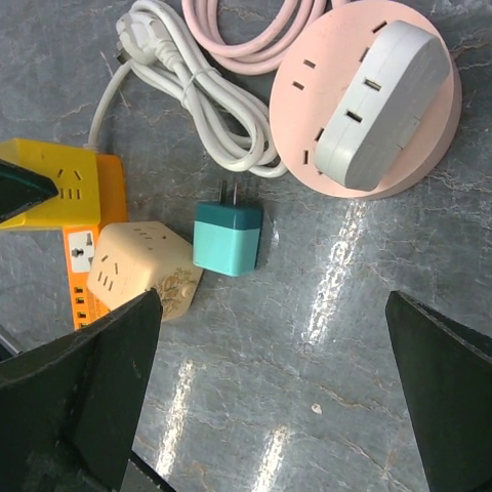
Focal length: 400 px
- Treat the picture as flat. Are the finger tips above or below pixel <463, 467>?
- above
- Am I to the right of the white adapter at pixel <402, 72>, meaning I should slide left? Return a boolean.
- false
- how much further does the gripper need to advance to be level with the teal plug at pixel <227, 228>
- roughly 9.7cm
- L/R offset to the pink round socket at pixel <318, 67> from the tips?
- right by 2.4cm
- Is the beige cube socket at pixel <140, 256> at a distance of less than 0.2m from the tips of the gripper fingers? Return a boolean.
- true
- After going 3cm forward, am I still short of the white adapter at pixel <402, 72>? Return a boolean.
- true
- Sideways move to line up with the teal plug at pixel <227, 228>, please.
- left by 3.1cm
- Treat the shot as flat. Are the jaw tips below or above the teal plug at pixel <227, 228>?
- below
